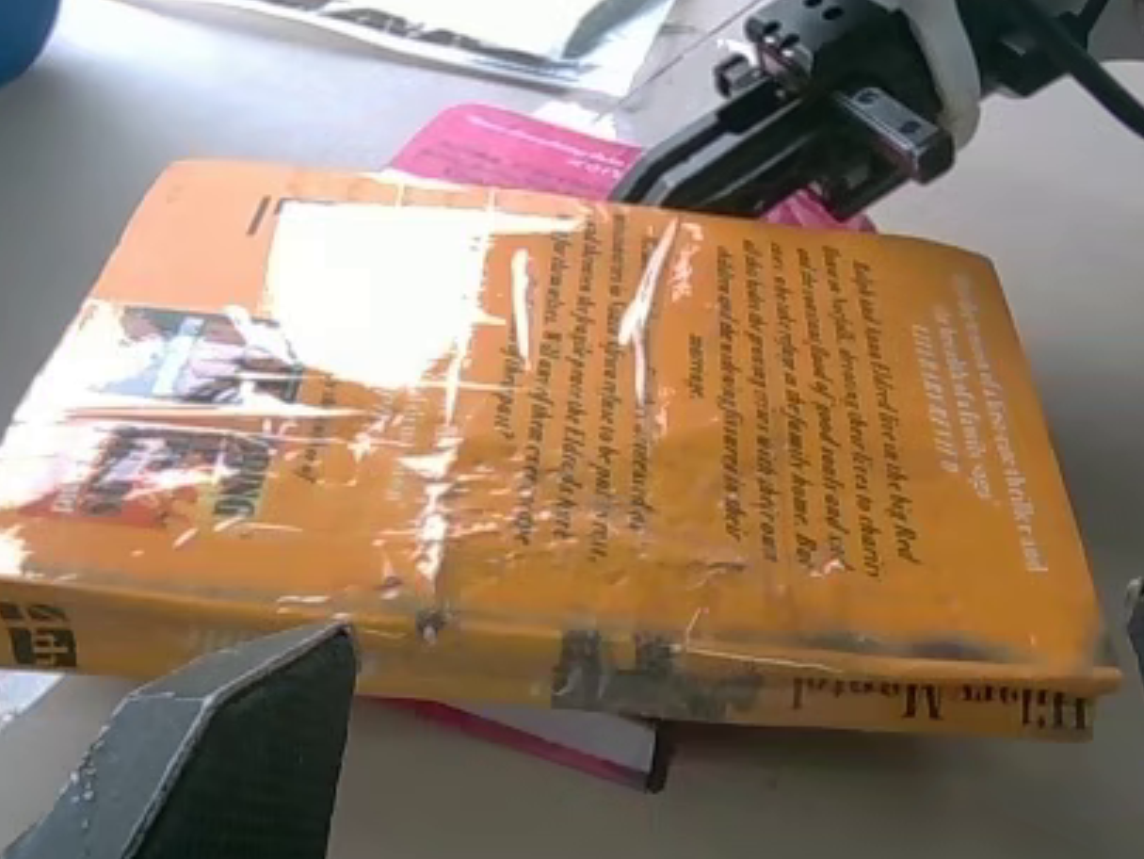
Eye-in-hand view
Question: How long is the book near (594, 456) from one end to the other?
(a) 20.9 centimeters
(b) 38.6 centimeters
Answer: (a) 20.9 centimeters

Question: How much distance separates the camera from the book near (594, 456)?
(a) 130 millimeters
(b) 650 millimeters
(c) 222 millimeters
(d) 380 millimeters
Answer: (c) 222 millimeters

